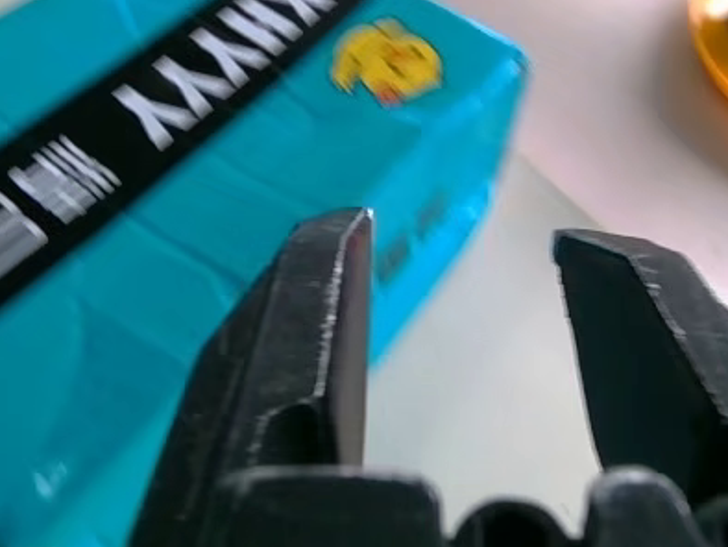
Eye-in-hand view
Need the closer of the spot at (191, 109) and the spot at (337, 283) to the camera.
The spot at (337, 283)
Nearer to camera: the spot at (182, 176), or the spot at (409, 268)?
The spot at (182, 176)
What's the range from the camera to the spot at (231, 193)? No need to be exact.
About 18 cm
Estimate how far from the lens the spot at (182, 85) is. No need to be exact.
About 20 cm
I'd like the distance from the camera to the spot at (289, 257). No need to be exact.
About 8 cm
